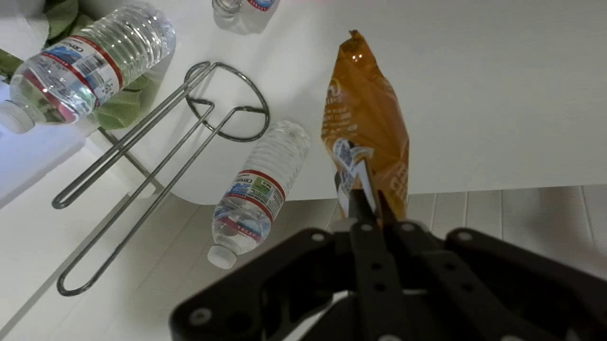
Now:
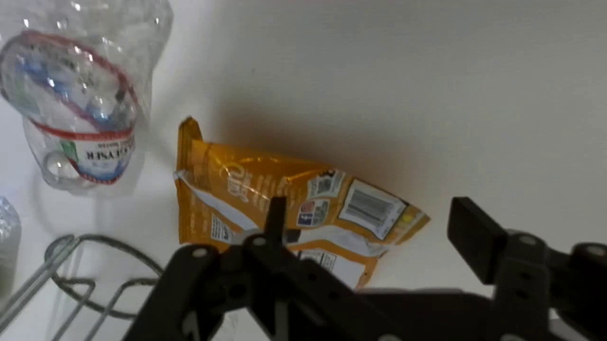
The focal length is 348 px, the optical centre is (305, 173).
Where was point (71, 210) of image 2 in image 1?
[214, 40]
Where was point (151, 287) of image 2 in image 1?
[257, 116]
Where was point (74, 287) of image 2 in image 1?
[198, 106]
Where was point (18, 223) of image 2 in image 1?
[174, 47]
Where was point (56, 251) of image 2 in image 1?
[194, 74]
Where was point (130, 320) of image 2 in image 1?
[231, 140]
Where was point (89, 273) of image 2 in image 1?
[212, 96]
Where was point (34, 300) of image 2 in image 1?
[167, 113]
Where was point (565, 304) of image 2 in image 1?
on the gripper
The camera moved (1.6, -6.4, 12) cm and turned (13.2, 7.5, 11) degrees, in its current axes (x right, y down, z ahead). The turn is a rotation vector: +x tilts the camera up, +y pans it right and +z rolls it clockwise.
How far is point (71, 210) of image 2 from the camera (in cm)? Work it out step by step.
Match in image 1: (214, 40)
Lens distortion: small
Corrected for the turn = (214, 40) rotated by (-13.2, -7.5, -11) degrees = (153, 145)
Disparity in x = 153 - 71 = 82 px
Pixels from centre = 153 - 305 = -152 px
Depth = (focal length * move right - pixels from centre * move ahead) / disparity = (348 * 1.6 - (-152) * 12) / 82 = (556.8 - (-1824)) / 82 = 2380.8 / 82 = 29.0 cm
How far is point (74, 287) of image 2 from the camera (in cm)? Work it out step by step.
Match in image 1: (198, 106)
Lens distortion: small
Corrected for the turn = (198, 106) rotated by (-13.2, -7.5, -11) degrees = (144, 212)
Disparity in y = 212 - 287 = -75 px
Pixels from centre = 212 - 173 = 39 px
Depth = (focal length * move down - pixels from centre * move ahead) / disparity = (348 * (-6.4) - 39 * 12) / (-75) = (-2227.2 - 468) / (-75) = -2695.2 / (-75) = 35.9 cm
